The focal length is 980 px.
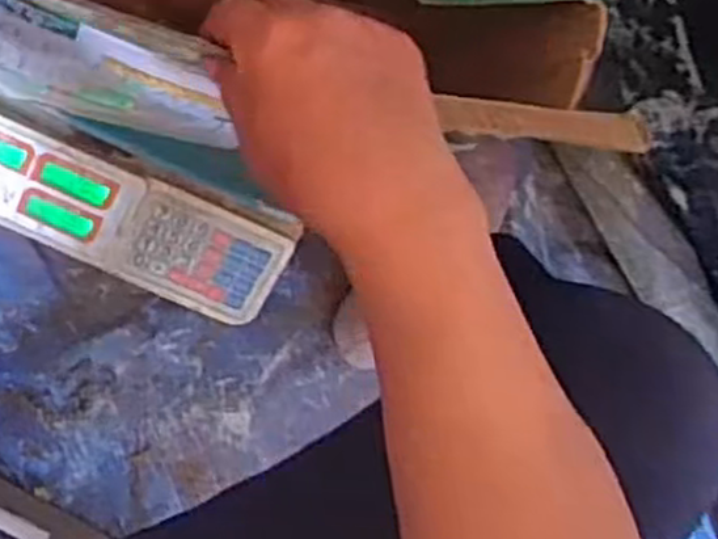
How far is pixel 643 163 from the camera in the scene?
93.3 centimetres

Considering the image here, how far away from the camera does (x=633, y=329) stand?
49.0 cm

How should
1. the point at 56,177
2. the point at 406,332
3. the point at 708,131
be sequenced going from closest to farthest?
the point at 406,332
the point at 56,177
the point at 708,131

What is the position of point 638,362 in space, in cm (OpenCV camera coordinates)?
(11.9, 4.1, 48.8)

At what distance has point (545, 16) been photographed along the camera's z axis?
1.927ft

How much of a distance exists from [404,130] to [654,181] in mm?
616

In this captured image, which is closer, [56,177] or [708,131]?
[56,177]

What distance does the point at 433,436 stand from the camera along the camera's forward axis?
0.366 meters

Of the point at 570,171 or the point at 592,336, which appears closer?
the point at 592,336

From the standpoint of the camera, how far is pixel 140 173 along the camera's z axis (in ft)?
2.443

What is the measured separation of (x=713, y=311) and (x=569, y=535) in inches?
24.54

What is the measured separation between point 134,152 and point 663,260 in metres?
0.469

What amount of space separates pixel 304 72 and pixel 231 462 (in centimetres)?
53.2

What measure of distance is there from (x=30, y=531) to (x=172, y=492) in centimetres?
12.2

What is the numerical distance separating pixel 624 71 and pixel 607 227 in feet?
0.441

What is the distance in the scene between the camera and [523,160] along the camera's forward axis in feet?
2.938

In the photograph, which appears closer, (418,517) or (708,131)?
(418,517)

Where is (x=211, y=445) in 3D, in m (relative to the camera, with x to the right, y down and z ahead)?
(-0.126, 0.148, 0.824)

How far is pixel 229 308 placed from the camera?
0.805 meters

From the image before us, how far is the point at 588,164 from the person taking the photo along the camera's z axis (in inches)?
36.41

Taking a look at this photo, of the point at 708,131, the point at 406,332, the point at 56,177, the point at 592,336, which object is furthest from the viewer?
the point at 708,131

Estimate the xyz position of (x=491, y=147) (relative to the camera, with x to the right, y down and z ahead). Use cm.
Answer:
(10.4, -10.4, 88.4)

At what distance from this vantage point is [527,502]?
1.172 feet
